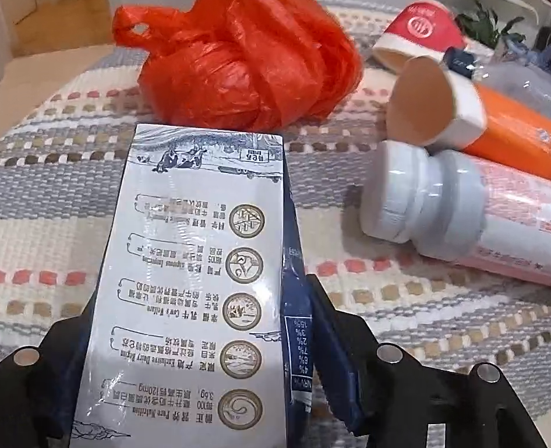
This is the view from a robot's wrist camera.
Looking at this photo, what's the depth of the spot at (237, 254) (inches)? Number only. 4.0
nearer the camera? the spot at (337, 380) or the spot at (328, 171) spot at (337, 380)
Using depth, how far is the spot at (237, 254) from the spot at (328, 171) (inches)? Number only. 3.5
I'd like the distance from the camera to the spot at (168, 349). Give it in inches. Number only. 3.3
is the spot at (343, 116) closer than 4 inches to the camera
Answer yes or no. no
Judging by depth only, is the spot at (449, 310) nearer to the viewer than the spot at (173, 161)? Answer yes or no. no
Measure the spot at (449, 310) to the spot at (337, 380), straight line. Give it in inches. Number only. 3.3
dist the spot at (343, 116) to the spot at (168, 349) (inches)? Number only. 6.5
